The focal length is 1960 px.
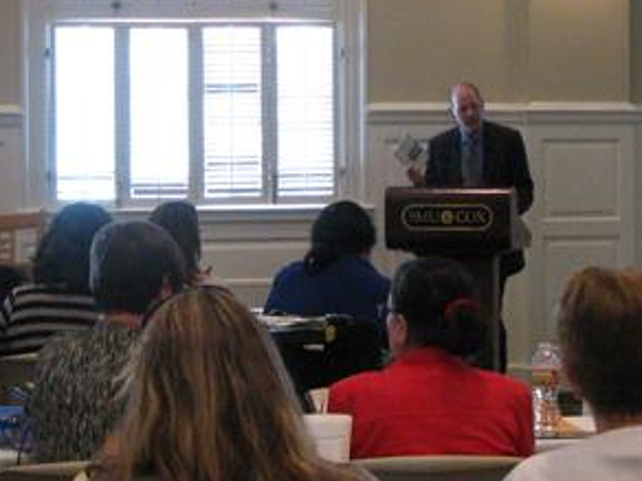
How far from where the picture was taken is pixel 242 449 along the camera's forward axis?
2690 millimetres

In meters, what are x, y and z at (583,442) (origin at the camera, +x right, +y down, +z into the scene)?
(0.41, 0.32, 3.05)

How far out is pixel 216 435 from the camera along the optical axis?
2.70m

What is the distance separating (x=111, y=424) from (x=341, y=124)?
20.6 feet

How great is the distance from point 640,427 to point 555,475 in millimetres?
165

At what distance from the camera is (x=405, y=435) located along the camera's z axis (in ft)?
13.8

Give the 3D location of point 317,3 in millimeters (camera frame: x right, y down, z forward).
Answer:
(-16, -1246, 10318)

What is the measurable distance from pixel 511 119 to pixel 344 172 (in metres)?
0.93

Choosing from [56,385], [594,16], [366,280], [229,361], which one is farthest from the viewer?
[594,16]

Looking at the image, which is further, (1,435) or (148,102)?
(148,102)

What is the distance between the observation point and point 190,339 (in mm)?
2752

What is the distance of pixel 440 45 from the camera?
404 inches

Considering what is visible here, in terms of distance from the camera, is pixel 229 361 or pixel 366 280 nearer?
pixel 229 361

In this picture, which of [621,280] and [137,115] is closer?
[621,280]

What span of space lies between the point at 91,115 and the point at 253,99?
0.84 meters

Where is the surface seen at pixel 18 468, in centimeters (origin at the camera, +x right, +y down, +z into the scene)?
(-58, 44, 382)

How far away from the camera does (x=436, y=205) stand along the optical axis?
617cm

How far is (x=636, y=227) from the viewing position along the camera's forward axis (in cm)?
1035

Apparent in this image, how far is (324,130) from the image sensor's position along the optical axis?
34.0 feet

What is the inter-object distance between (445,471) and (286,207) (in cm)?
647

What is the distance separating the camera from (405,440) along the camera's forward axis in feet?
13.8

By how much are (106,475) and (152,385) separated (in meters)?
0.14

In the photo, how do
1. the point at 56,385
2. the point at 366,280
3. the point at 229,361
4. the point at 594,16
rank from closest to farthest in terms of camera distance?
the point at 229,361 < the point at 56,385 < the point at 366,280 < the point at 594,16
